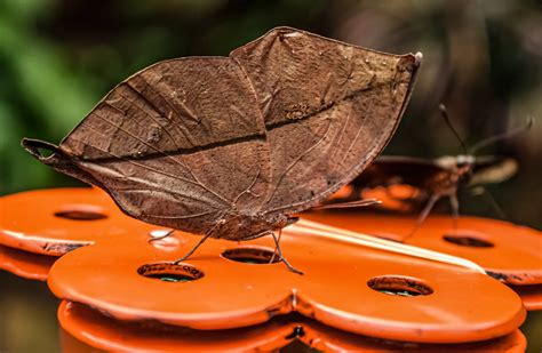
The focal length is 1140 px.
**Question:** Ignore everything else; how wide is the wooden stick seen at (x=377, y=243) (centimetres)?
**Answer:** roughly 0.2 centimetres

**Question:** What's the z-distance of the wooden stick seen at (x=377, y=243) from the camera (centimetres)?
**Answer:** Roughly 26.4 centimetres.

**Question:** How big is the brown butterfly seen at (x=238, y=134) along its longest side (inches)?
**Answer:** Looks like 3.0 inches.

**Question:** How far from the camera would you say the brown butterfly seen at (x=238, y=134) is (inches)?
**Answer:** 9.3 inches.

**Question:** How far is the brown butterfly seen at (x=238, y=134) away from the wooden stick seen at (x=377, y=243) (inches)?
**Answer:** It comes to 1.9 inches.

